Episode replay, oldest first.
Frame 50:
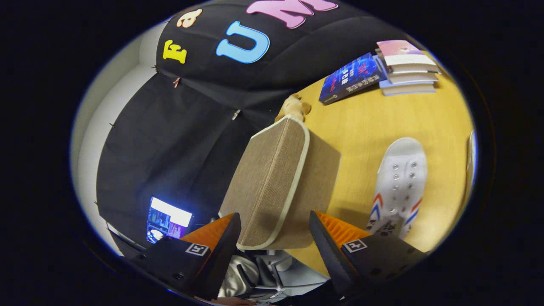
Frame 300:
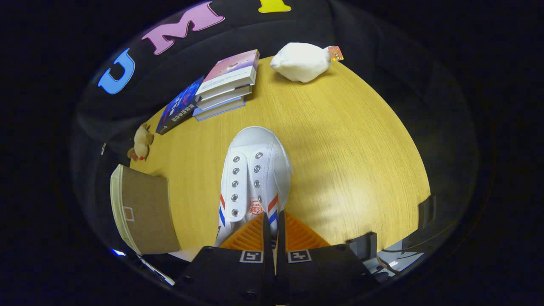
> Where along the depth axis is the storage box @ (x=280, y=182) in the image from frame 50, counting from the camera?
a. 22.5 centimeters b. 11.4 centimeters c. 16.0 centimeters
a. 22.5 centimeters
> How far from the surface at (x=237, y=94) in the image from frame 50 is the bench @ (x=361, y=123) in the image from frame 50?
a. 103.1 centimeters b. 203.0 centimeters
a. 103.1 centimeters
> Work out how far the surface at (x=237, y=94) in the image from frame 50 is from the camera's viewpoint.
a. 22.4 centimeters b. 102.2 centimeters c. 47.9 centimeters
b. 102.2 centimeters
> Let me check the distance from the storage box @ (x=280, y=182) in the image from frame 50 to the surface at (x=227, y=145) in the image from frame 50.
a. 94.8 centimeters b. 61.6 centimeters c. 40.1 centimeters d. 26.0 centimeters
a. 94.8 centimeters
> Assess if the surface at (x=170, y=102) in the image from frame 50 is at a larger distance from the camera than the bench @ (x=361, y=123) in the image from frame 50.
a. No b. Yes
b. Yes
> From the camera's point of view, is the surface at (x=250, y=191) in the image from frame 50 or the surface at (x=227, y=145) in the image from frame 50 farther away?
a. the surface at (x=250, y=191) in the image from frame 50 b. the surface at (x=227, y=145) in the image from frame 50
b. the surface at (x=227, y=145) in the image from frame 50
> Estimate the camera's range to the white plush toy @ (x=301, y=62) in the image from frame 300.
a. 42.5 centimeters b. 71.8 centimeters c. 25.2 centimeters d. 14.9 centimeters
c. 25.2 centimeters
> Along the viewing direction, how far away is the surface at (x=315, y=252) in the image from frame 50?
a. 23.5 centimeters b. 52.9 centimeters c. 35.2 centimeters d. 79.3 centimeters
a. 23.5 centimeters
